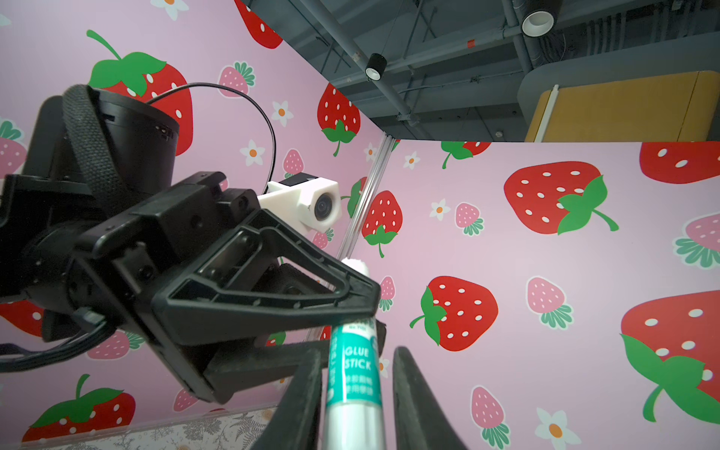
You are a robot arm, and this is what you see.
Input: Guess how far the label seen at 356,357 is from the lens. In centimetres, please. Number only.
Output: 8.4
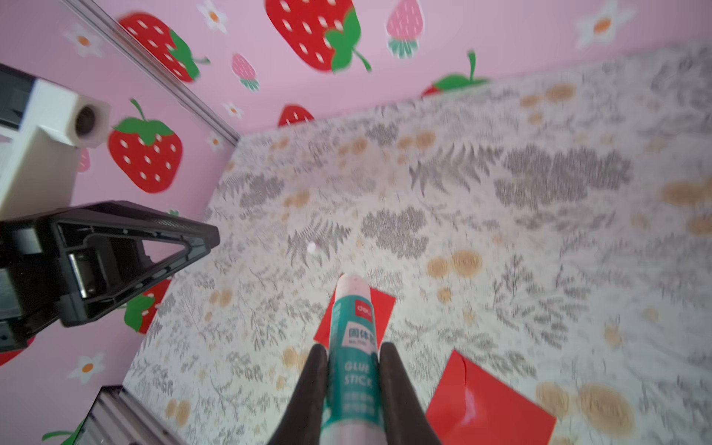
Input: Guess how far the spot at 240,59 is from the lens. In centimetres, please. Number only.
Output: 57.8
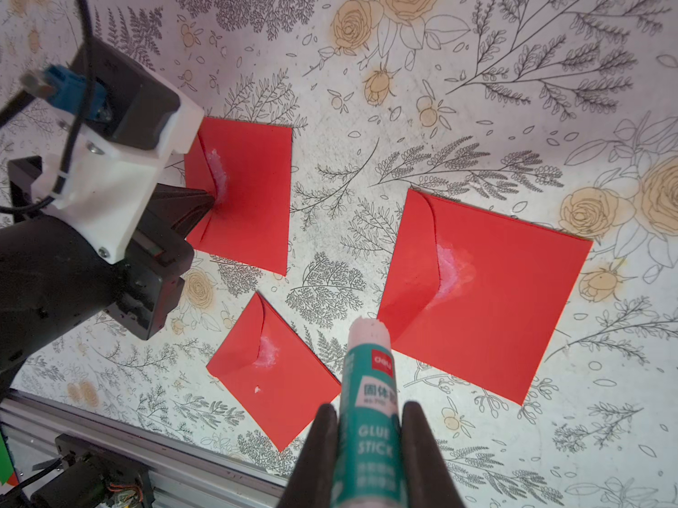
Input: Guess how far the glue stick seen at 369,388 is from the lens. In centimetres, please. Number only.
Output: 8.0
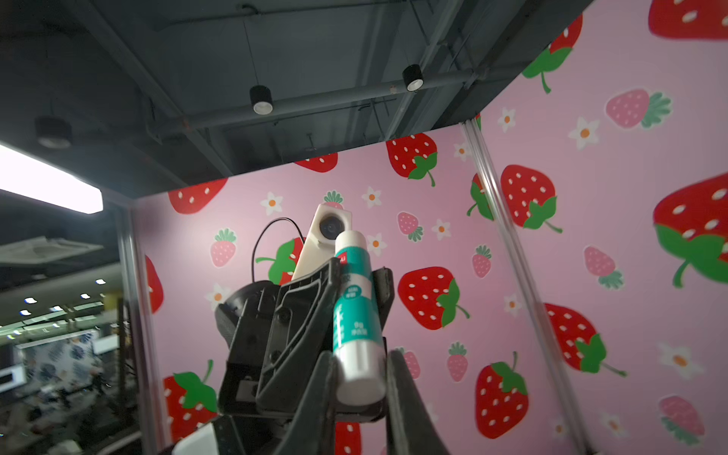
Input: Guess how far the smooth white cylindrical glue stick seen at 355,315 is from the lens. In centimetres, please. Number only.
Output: 9.6
